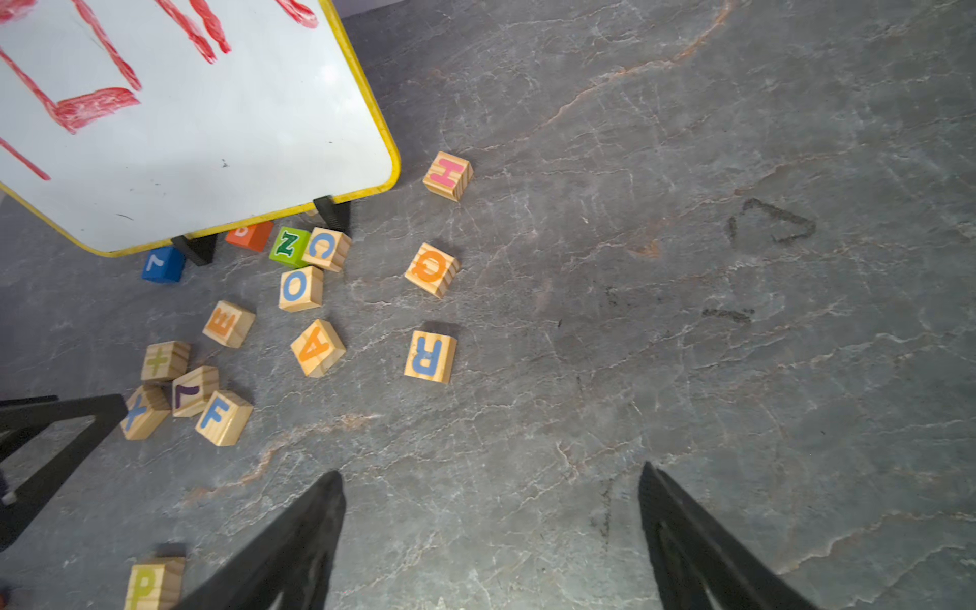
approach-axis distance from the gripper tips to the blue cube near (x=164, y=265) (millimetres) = 235
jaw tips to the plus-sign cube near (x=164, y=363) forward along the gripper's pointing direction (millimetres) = 171
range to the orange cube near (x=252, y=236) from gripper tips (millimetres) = 319
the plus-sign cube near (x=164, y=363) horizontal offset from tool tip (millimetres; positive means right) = -279
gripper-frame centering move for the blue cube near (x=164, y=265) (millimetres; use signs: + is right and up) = [-310, -31]
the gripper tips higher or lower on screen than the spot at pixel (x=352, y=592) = higher
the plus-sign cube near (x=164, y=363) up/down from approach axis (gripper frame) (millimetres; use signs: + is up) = -89
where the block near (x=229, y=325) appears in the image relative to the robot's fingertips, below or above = above
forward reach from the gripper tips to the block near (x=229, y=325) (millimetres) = 181
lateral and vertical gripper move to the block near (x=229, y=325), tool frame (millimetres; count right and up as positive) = [-221, -59]
